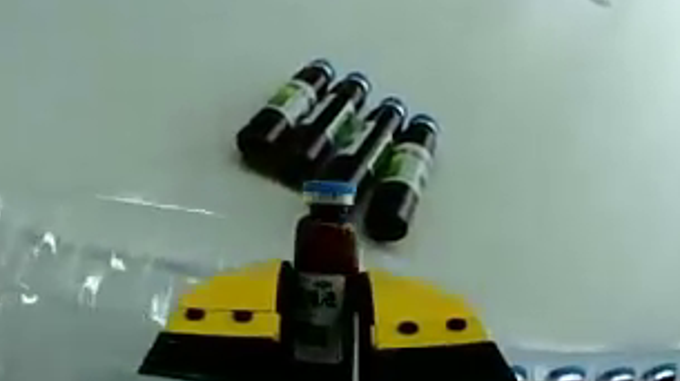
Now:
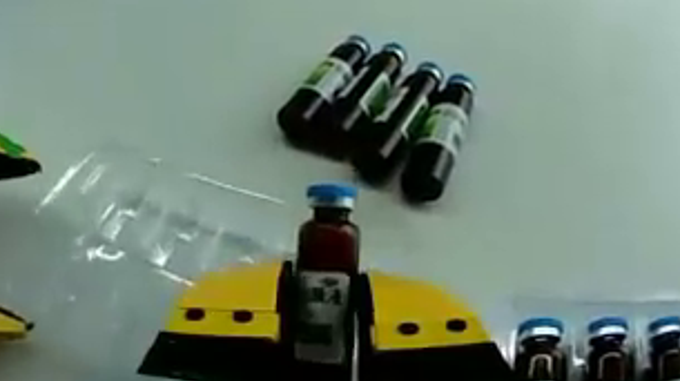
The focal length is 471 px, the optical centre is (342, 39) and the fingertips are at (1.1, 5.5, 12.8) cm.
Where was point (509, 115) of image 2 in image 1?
[469, 160]
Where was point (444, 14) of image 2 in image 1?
[404, 49]
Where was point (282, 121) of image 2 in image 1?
[240, 141]
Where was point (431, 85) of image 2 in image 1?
[396, 122]
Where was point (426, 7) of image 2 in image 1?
[386, 39]
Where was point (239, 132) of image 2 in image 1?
[189, 148]
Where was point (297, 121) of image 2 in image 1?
[258, 143]
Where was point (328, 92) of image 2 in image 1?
[293, 116]
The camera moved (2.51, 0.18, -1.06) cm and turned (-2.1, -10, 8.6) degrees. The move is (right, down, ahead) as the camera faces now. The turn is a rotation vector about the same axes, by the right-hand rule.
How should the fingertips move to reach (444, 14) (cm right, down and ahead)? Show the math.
Match in image 1: (404, 49)
Lens distortion: small
Without the rotation = (404, 49) rotated by (2.1, 10, -8.6) degrees = (490, 16)
Parallax in x = 490 - 444 = 46 px
Pixels from centre = 490 - 342 = 148 px
Depth = (focal length * move right - pixels from centre * move ahead) / parallax = (471 * 2.51 - 148 * (-1.06)) / 46 = (1182.21 - (-156.88)) / 46 = 1339.09 / 46 = 29.1 cm
Right of the camera = (x - centre x) * depth / focal length = (444 - 342) * 29.1 / 471 = 6.3 cm
Down from the camera = (y - centre y) * depth / focal length = (14 - 39) * 29.1 / 471 = -1.5 cm
Offset = (right, down, depth) - fingertips = (6.3, -1.5, 29.1) - (1.1, 5.5, 12.8) = (5.2, -7.0, 16.3) cm
Would the fingertips close on that exact spot? no
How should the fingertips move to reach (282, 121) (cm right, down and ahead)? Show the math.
Match in image 1: (240, 141)
Lens distortion: small
Without the rotation = (240, 141) rotated by (2.1, 10, -8.6) degrees = (338, 129)
Parallax in x = 338 - 282 = 56 px
Pixels from centre = 338 - 342 = -4 px
Depth = (focal length * move right - pixels from centre * move ahead) / parallax = (471 * 2.51 - (-4) * (-1.06)) / 56 = (1182.21 - 4.24) / 56 = 1177.97 / 56 = 21.0 cm
Right of the camera = (x - centre x) * depth / focal length = (282 - 342) * 21.0 / 471 = -2.7 cm
Down from the camera = (y - centre y) * depth / focal length = (121 - 39) * 21.0 / 471 = 3.7 cm
Offset = (right, down, depth) - fingertips = (-2.7, 3.7, 21.0) - (1.1, 5.5, 12.8) = (-3.8, -1.8, 8.2) cm
Would the fingertips close on that exact spot? no
